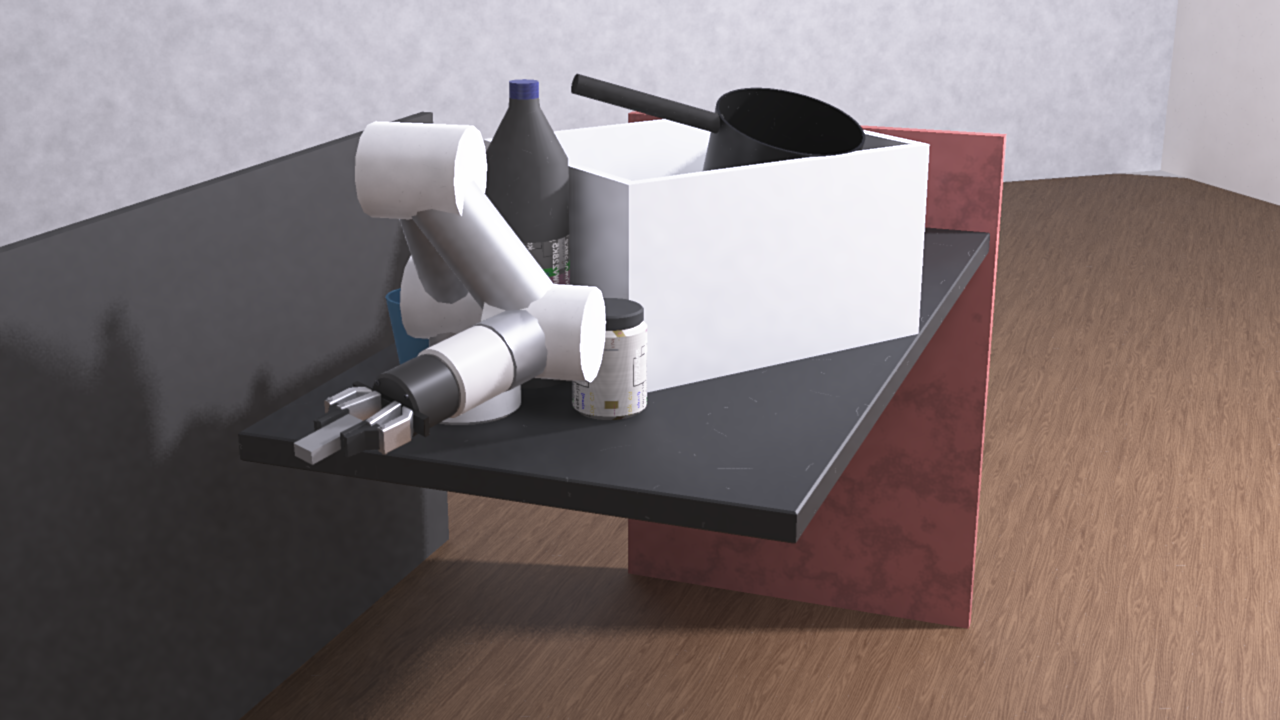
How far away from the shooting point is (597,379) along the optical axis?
1.551m

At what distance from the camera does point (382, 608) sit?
258.2cm

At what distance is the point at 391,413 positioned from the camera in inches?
51.50

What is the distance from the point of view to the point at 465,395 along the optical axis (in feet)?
4.437

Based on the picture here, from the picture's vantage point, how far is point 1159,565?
2.742 m

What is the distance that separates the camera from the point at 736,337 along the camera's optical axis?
5.564ft

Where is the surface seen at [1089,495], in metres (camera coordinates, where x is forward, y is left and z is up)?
(3.036, -0.854, -0.257)

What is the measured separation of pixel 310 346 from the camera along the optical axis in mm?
2327

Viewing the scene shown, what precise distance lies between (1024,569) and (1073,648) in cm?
28.1

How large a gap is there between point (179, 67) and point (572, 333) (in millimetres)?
3706

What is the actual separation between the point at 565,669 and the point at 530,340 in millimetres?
1100

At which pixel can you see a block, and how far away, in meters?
(323, 440), 1.275 meters

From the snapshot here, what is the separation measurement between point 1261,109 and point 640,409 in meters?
4.569

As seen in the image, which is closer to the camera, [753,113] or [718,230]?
[718,230]

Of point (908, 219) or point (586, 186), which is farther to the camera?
point (908, 219)

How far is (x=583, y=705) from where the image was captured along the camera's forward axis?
229.4 centimetres

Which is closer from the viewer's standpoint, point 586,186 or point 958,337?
point 586,186

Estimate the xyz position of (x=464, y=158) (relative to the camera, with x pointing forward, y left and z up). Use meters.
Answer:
(1.411, 0.155, 0.178)
